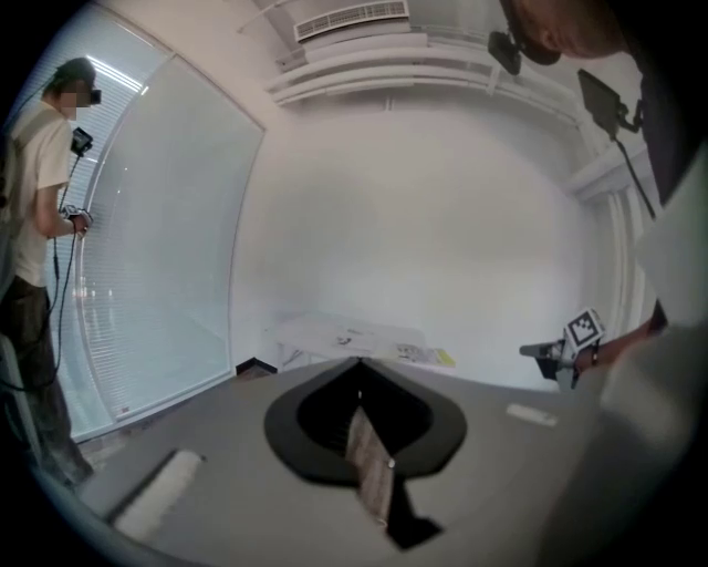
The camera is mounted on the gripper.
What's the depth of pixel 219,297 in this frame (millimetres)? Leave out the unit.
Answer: 1104
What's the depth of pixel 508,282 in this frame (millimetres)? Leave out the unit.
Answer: 828
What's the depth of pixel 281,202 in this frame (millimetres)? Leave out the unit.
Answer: 1301
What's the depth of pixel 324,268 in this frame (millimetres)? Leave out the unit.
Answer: 1192
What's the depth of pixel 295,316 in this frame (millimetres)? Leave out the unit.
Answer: 1267
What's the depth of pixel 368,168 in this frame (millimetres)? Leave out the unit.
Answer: 1090
